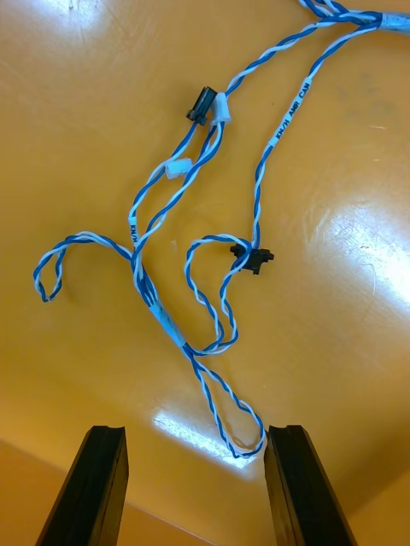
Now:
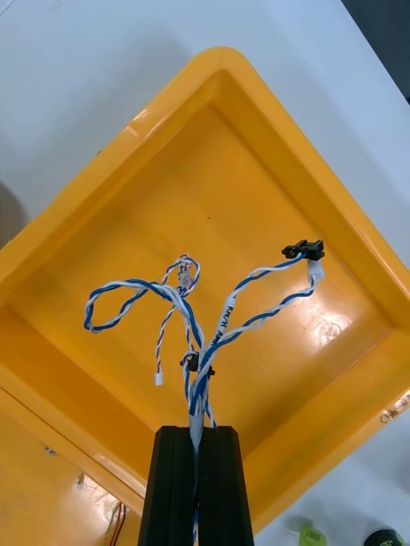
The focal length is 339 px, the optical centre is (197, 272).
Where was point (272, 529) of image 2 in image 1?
out of view
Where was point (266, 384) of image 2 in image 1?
[372, 389]
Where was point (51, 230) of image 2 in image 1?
out of view
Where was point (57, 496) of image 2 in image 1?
out of view
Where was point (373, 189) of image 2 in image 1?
out of view
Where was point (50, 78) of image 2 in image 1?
out of view
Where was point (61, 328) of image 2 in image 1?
out of view
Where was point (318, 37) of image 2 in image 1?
out of view
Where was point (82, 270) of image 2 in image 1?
out of view
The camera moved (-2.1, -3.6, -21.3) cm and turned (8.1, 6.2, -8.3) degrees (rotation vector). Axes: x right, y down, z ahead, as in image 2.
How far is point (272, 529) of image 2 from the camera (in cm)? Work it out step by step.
Match in image 1: out of view, so can't triangulate
Estimated depth ≈ 40.3 cm
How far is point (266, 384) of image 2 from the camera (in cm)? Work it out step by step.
Match in image 1: (372, 389)
Lens distortion: small
With the camera's turn undone = (372, 389) rotated by (-8.1, -6.2, 8.3) degrees = (315, 461)
Disparity in y = 461 - 384 = 77 px
Pixels from centre = 461 - 272 = 189 px
Depth = (focal length * move down - pixels from centre * move ahead) / disparity = (339 * (-3.6) - 189 * (-21.3)) / 77 = (-1220.4 - (-4025.7)) / 77 = 2805.3 / 77 = 36.4 cm
